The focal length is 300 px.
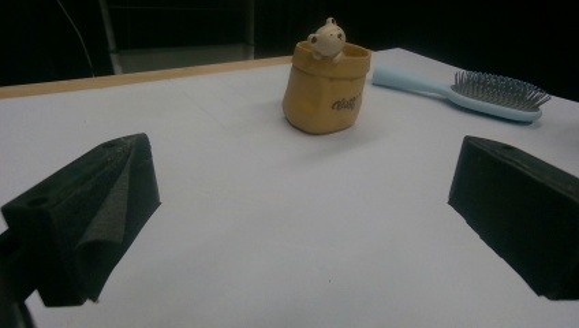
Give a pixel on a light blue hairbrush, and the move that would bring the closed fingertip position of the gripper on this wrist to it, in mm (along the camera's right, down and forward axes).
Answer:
(471,93), offset (240, -91, 289)

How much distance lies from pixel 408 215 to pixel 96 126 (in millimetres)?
286

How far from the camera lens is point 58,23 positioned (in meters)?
1.278

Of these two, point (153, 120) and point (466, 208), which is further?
point (153, 120)

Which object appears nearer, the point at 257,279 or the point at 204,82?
the point at 257,279

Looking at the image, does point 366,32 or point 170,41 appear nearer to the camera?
point 366,32

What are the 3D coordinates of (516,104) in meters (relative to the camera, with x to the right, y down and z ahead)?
(0.292, -0.077, 0.379)

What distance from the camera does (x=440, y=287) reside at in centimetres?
16.8

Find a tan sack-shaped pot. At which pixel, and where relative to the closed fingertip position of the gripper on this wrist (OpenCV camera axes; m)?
[328, 85], offset (0.031, -0.069, 0.167)

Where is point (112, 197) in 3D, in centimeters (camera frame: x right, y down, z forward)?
(-4.1, 0.8, 6.9)

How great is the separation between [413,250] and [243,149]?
16.0 centimetres

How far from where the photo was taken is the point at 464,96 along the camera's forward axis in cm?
39.5

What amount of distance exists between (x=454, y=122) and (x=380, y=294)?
0.284 m

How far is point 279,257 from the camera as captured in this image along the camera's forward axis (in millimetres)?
175

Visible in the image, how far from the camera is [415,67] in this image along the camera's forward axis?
0.559m

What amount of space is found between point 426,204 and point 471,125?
0.198 meters

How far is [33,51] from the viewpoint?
119.8 centimetres

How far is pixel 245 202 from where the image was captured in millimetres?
211

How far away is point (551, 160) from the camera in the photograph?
1.007 feet
